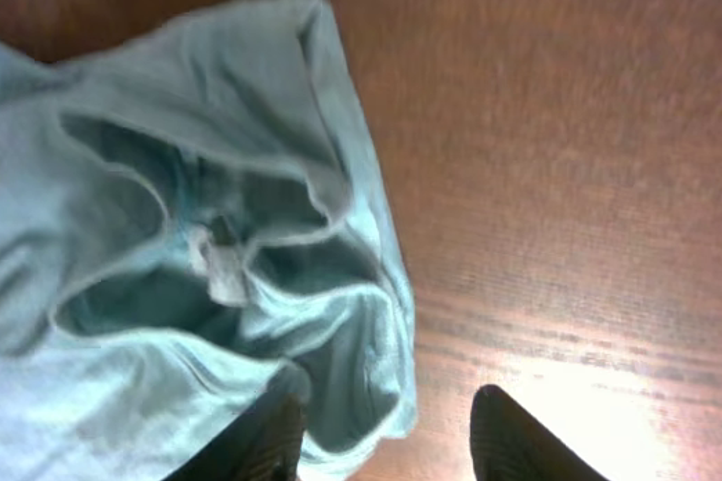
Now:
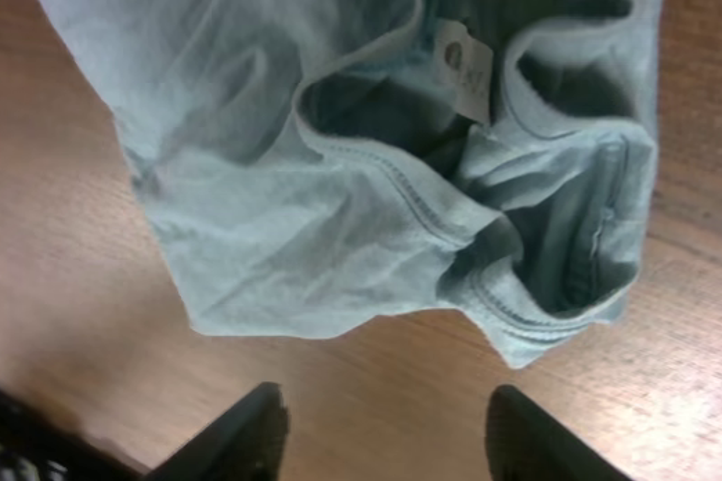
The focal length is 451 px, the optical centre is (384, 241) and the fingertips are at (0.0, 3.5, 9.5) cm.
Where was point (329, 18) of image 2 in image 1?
[96, 217]
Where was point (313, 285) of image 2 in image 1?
[114, 456]
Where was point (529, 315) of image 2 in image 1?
[317, 458]
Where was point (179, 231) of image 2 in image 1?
out of view
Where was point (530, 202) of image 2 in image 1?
[313, 344]
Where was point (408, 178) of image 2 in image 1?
[189, 350]
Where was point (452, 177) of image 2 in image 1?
[231, 341]
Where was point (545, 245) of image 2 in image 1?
[331, 379]
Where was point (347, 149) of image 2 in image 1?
[122, 336]
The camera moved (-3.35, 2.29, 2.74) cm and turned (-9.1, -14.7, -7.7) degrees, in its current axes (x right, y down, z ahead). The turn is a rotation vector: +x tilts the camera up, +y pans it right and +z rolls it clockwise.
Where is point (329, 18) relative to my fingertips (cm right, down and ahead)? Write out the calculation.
Same point in image 1: (96, 217)
Lens distortion: small
With the camera's turn undone = (96, 217) rotated by (9.1, 14.7, 7.7) degrees = (243, 123)
Disparity in y = 123 - 18 = 105 px
Pixels from centre = 123 - 241 = -118 px
Depth = (focal length * move down - pixels from centre * move ahead) / disparity = (451 * 2.29 - (-118) * 2.74) / 105 = (1032.79 - (-323.32)) / 105 = 1356.11 / 105 = 12.9 cm
Right of the camera = (x - centre x) * depth / focal length = (329 - 384) * 12.9 / 451 = -1.6 cm
Down from the camera = (y - centre y) * depth / focal length = (18 - 241) * 12.9 / 451 = -6.4 cm
Offset = (right, down, depth) - fingertips = (-1.6, -6.4, 12.9) - (0.0, 3.5, 9.5) = (-1.6, -9.9, 3.4) cm
Between the fingers? no
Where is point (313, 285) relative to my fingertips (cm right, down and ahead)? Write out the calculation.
Same point in image 1: (114, 456)
Lens distortion: small
With the camera's turn undone = (114, 456) rotated by (9.1, 14.7, 7.7) degrees = (245, 331)
Disparity in x = 245 - 313 = -68 px
Pixels from centre = 245 - 384 = -139 px
Depth = (focal length * move right - pixels from centre * move ahead) / disparity = (451 * (-3.35) - (-139) * 2.74) / (-68) = (-1510.85 - (-380.86)) / (-68) = -1129.99 / (-68) = 16.6 cm
Right of the camera = (x - centre x) * depth / focal length = (313 - 384) * 16.6 / 451 = -2.6 cm
Down from the camera = (y - centre y) * depth / focal length = (285 - 241) * 16.6 / 451 = 1.6 cm
Offset = (right, down, depth) - fingertips = (-2.6, 1.6, 16.6) - (0.0, 3.5, 9.5) = (-2.6, -1.9, 7.1) cm
Between the fingers? no
